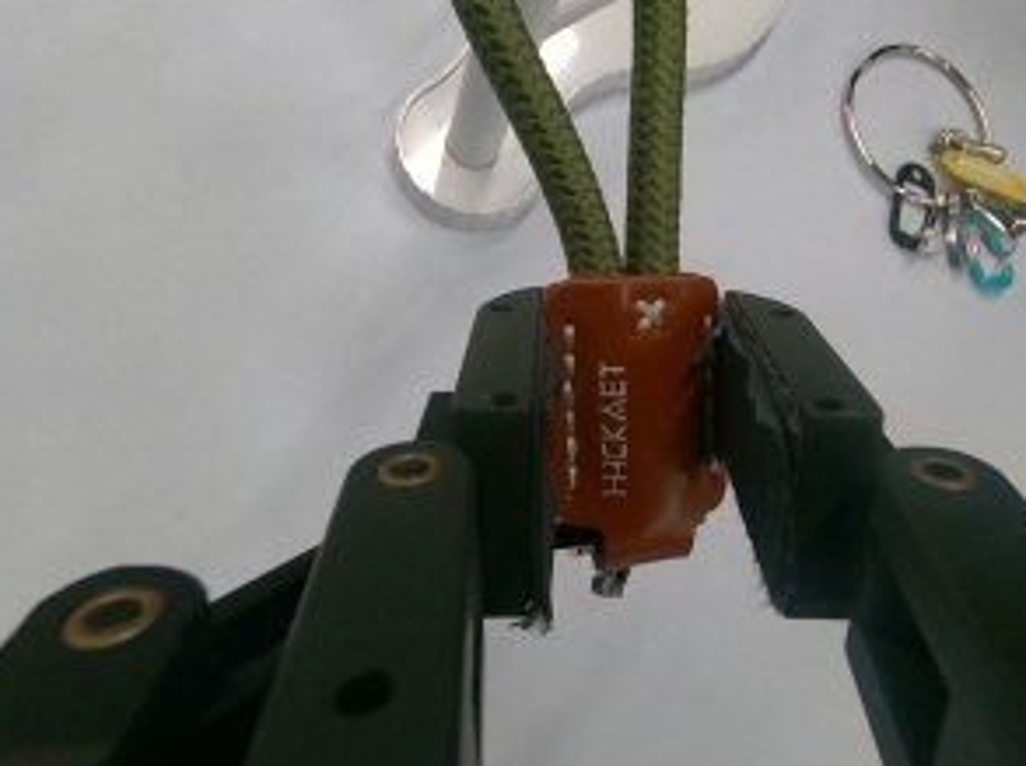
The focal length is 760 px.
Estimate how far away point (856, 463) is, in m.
0.08
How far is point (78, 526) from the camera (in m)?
0.23
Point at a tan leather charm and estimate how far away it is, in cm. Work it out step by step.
Pixel: (635, 473)
Edges: (630, 276), (641, 563)
Size in the image = √((641 − 630)² + (563 − 276)²) = 287 px
True size ≈ 3.7 cm
Depth = focal length × true size ÷ size in the image = 760 × 3.7 ÷ 287 = 9.8 cm
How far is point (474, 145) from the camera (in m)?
0.27
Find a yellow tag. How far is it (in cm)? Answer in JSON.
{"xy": [978, 173], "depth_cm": 36.7}
